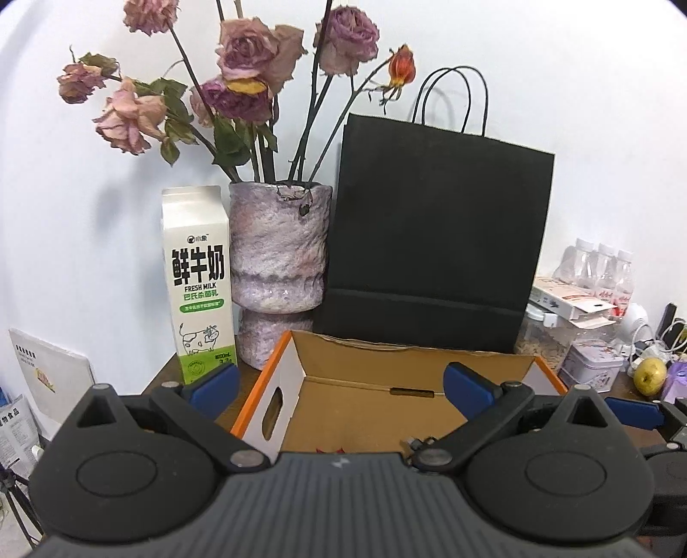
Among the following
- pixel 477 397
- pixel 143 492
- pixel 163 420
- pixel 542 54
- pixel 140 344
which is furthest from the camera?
pixel 140 344

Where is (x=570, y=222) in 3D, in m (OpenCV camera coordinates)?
(0.387, -0.108, 0.433)

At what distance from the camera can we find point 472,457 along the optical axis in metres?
0.060

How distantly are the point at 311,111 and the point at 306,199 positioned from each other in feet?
0.308

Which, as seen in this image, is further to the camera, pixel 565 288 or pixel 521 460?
pixel 565 288

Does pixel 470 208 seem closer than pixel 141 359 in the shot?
Yes

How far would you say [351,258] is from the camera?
359mm

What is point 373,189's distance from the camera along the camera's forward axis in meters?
0.335

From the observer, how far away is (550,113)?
377 mm

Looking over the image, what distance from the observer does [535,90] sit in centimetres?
36.6

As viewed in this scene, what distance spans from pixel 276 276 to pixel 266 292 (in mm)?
21

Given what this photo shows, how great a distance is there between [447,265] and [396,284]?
6.3cm

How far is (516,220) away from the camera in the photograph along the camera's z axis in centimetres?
32.4

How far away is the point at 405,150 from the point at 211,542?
35.4 centimetres

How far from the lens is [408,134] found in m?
0.317

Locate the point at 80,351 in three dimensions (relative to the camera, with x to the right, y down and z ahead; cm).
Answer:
(-61.6, 15.4, 55.7)

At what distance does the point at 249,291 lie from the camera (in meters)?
0.353

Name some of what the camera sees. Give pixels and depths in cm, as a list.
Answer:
- milk carton [198, 283]: 31.9 cm
- black paper bag [438, 241]: 34.6 cm
